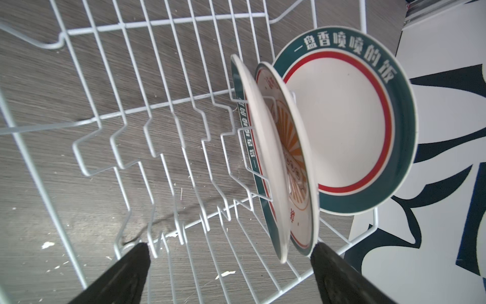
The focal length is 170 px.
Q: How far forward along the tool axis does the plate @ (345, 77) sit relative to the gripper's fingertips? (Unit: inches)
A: approximately 3.5 in
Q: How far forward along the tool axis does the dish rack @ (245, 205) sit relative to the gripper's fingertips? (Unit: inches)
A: approximately 5.8 in
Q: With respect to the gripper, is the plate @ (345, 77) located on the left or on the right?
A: right
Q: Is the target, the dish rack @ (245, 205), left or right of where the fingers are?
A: right
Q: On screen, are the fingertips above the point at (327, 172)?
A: no
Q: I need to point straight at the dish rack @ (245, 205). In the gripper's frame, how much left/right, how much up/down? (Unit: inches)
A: right: 0.7 in; down: 4.1 in
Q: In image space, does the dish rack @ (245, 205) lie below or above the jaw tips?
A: above
